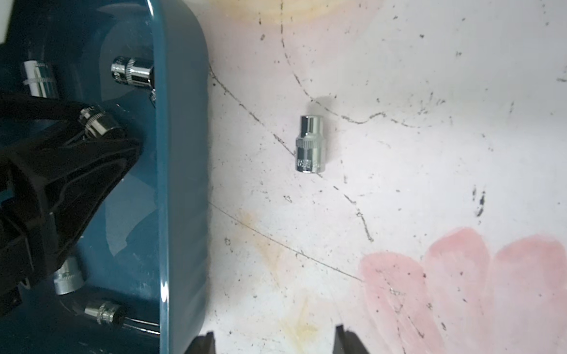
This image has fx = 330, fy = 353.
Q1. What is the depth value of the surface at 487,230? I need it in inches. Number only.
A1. 7

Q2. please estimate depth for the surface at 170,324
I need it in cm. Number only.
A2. 16

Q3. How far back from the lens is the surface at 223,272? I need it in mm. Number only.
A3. 222

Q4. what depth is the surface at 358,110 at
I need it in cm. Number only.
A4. 18

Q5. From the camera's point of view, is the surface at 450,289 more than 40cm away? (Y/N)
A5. N

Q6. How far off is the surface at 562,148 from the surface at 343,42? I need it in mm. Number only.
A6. 115

